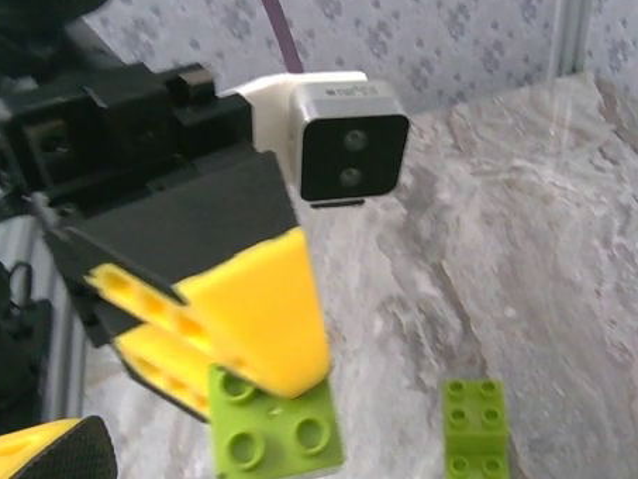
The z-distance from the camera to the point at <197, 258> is 0.135 m.
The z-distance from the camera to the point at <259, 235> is 0.142 m.
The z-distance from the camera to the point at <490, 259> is 0.519 m.
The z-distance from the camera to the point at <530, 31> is 0.779 m.
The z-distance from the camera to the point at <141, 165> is 0.165 m.
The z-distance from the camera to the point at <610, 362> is 0.414 m.
